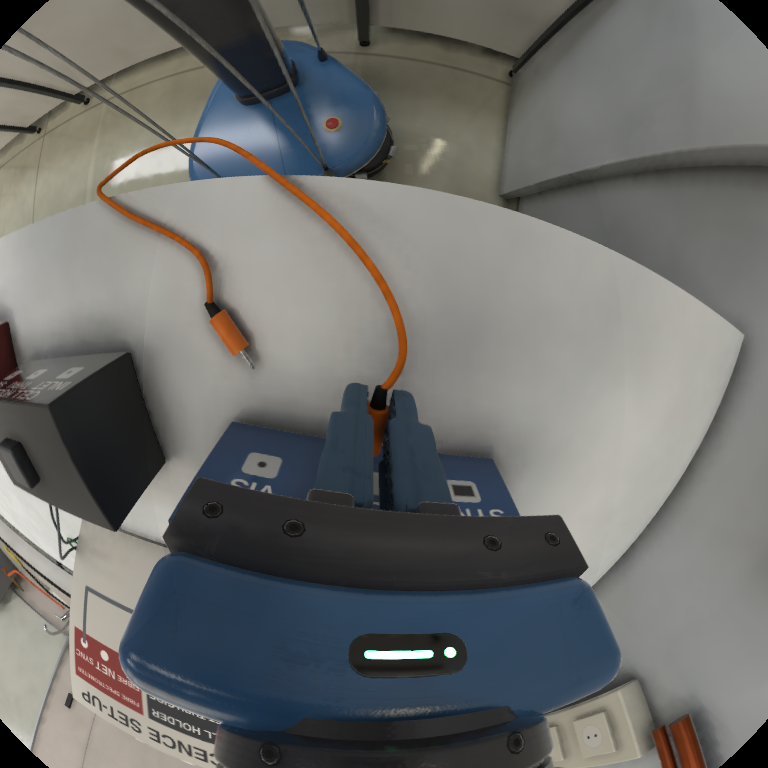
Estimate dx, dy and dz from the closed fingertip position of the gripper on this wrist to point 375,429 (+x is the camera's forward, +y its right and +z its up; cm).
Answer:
(-0.9, 0.0, -0.8)

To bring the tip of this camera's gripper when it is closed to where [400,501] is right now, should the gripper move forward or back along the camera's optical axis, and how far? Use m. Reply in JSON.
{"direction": "back", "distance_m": 0.070}

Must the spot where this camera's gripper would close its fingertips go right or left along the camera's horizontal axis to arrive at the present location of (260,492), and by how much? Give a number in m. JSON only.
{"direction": "left", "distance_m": 0.023}

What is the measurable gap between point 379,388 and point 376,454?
3.5 cm

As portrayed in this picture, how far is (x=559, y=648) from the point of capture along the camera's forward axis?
3.4 cm

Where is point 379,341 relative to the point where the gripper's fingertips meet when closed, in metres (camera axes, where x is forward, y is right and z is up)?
(0.023, 0.002, 0.038)

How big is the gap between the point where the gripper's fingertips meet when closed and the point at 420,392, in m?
0.05

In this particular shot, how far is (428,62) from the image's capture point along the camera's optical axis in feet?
2.14

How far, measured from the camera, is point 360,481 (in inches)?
3.39

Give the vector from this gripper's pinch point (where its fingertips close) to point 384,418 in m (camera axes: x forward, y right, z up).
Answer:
(-0.010, 0.004, -0.002)

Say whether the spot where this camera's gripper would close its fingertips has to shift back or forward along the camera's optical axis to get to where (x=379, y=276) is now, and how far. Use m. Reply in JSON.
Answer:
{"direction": "back", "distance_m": 0.023}

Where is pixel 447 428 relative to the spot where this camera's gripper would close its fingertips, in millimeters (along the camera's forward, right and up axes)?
(50, 47, -16)

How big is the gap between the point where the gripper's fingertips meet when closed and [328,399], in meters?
0.05

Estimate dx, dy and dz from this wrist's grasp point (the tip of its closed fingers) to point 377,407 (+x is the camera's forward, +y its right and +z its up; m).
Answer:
(-0.012, 0.001, 0.003)

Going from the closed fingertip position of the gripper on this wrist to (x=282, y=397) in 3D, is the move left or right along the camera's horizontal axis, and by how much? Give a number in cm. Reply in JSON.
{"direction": "left", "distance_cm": 6.1}

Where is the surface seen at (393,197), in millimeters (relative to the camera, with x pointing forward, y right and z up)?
(141, 5, 98)

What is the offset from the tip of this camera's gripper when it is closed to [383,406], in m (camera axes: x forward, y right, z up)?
(-0.011, 0.004, 0.003)

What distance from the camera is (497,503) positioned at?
0.17m
